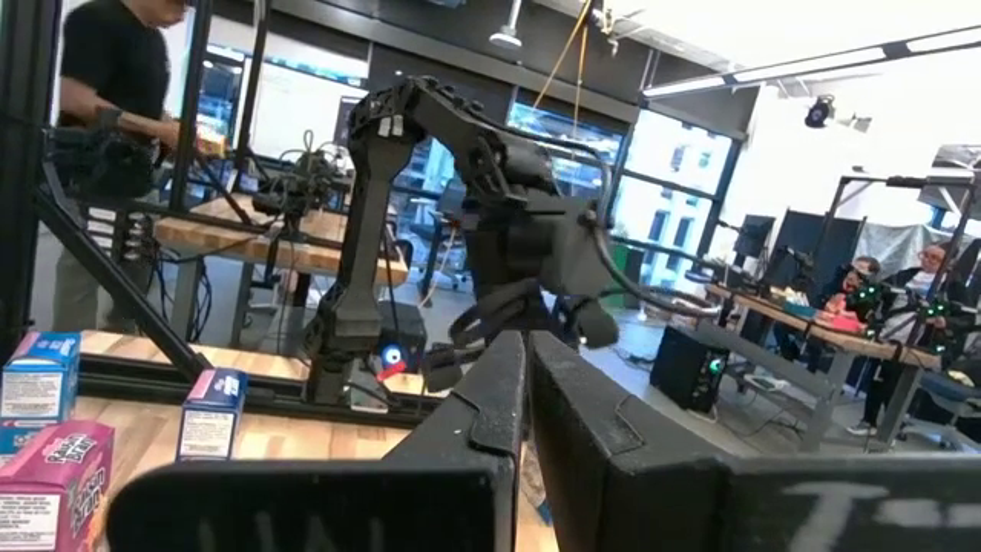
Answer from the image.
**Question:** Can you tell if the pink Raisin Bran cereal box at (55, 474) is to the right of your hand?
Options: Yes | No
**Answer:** No

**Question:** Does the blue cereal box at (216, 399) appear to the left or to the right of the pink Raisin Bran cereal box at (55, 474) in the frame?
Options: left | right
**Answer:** right

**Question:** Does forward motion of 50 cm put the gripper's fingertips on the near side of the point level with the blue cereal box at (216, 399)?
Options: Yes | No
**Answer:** No

